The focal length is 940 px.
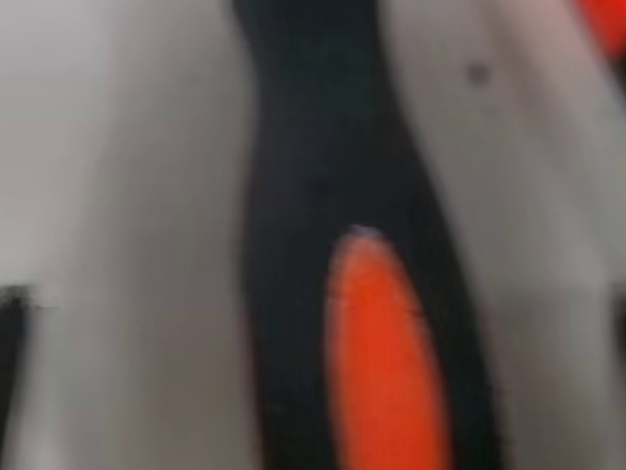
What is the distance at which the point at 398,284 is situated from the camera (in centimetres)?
8.9

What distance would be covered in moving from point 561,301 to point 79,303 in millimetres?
55

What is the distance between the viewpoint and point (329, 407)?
0.087 metres

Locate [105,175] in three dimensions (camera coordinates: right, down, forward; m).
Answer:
(-0.025, -0.007, 0.109)

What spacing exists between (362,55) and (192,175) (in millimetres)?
25

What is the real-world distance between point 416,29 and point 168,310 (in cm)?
4.7

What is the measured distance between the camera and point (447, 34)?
117 mm

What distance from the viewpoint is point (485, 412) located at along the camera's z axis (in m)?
0.088

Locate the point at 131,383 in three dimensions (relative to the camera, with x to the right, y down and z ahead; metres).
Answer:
(-0.020, 0.017, 0.102)

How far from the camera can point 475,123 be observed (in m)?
0.113

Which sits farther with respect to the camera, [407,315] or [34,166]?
[34,166]

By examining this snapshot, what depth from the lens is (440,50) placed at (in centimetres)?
11.6

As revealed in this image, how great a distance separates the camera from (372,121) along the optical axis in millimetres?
98

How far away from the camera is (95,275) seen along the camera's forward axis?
105 mm

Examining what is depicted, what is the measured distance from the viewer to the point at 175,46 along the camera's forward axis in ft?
0.376

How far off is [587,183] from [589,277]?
1.1cm

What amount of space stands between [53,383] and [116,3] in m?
0.048

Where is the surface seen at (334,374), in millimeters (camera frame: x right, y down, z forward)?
(2, 13, 87)

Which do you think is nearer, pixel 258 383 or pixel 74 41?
pixel 258 383

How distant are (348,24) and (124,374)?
45mm
